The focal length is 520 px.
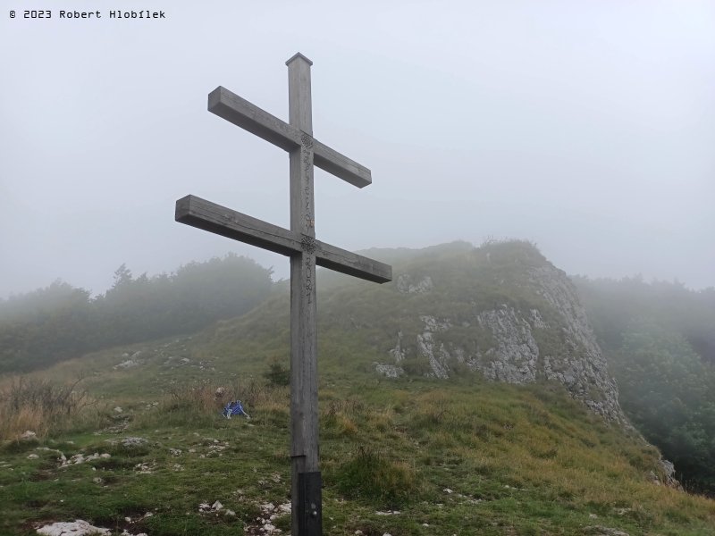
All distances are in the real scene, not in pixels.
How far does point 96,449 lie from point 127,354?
24.1 meters

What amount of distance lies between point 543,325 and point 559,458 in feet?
51.4

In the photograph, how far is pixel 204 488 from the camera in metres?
7.64

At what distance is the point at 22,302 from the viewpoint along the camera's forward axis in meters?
45.4

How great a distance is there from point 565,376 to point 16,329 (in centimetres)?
3518

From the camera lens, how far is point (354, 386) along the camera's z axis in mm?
21672

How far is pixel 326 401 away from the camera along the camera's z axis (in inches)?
696

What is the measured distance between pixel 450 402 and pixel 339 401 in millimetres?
4714

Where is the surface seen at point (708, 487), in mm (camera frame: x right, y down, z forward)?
(16004, 10010, 23609)

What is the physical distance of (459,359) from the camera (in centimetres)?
2602

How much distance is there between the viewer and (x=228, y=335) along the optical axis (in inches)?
1293

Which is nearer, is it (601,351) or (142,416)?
(142,416)

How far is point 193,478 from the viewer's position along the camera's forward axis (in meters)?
8.12

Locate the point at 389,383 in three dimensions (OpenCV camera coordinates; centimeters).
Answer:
(140, 509, 2277)

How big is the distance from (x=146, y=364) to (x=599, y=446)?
22085mm

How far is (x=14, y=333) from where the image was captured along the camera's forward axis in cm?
3500

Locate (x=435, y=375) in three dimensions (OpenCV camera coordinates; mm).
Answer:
(3679, 5066, 24344)

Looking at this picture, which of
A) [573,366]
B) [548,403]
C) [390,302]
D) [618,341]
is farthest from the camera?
[618,341]

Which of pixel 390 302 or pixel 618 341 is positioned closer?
pixel 390 302

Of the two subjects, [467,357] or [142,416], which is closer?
[142,416]

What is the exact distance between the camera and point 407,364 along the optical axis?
25.0m

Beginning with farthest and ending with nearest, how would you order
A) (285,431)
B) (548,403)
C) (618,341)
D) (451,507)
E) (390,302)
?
(618,341) > (390,302) > (548,403) > (285,431) > (451,507)

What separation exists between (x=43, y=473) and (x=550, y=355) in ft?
82.3
